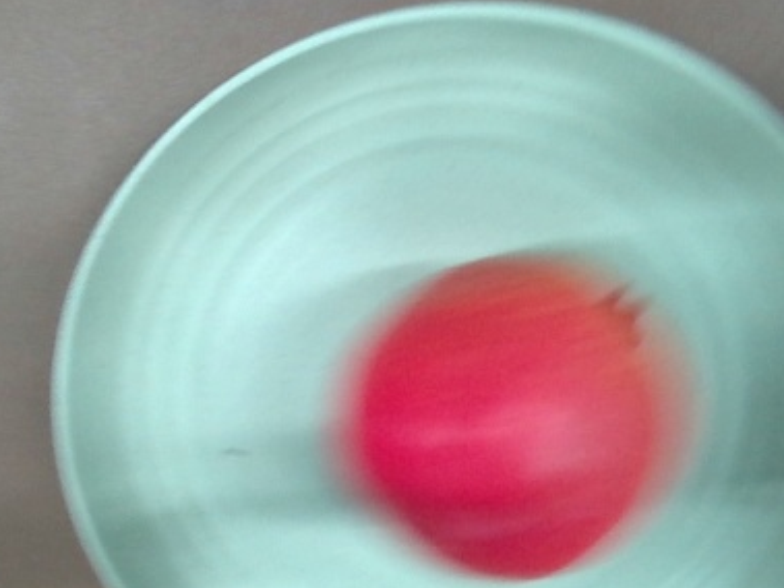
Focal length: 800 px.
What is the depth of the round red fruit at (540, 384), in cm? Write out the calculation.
True size ≈ 9.8 cm
Endpoints: (409, 538), (620, 291)
Size in the image = √((620 − 409)² + (538 − 291)²) = 325 px
Distance = focal length × true size ÷ size in the image = 800 × 9.8 ÷ 325 = 24.1 cm
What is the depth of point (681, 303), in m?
0.233
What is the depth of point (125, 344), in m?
0.238
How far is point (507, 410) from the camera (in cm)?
22.4
